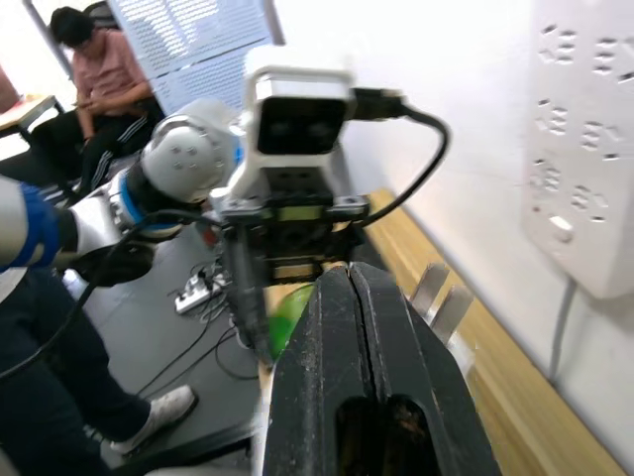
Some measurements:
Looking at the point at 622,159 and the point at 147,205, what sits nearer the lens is the point at 622,159.
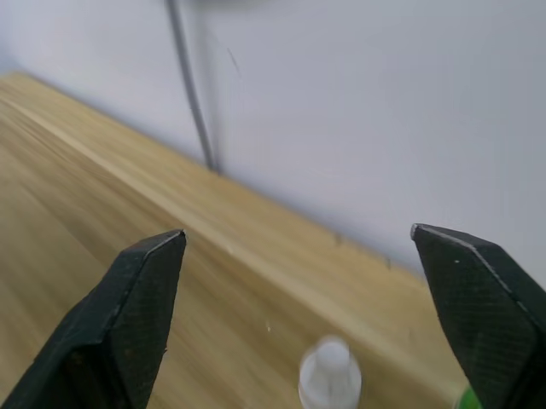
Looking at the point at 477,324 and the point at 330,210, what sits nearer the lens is the point at 477,324.
